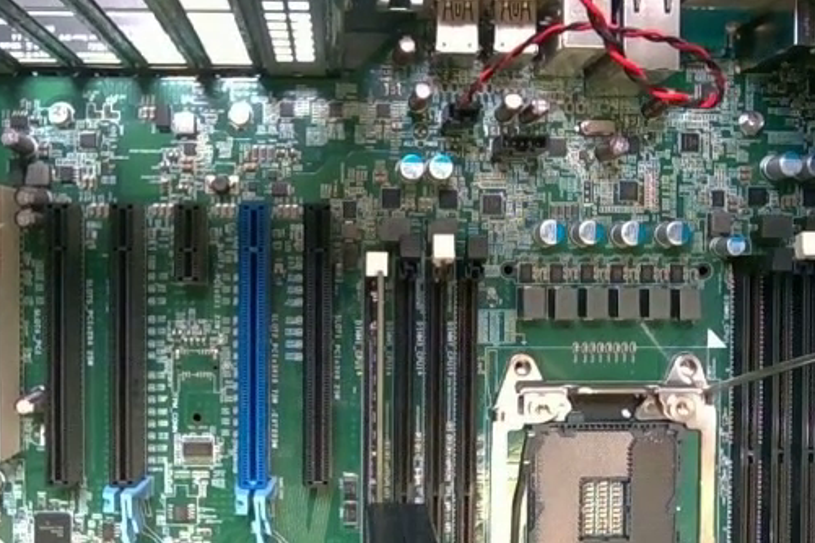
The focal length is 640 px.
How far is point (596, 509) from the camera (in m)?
0.213
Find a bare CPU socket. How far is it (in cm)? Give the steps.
Position in the image: (609, 501)
Edge pixels: (492, 486), (714, 486)
Apparent size = 714 − 492 = 222 px
True size ≈ 7.6 cm
Depth = focal length × true size / apparent size = 640 × 7.6 / 222 = 21.9 cm
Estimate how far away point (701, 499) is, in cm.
21.3
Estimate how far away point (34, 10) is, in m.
0.164
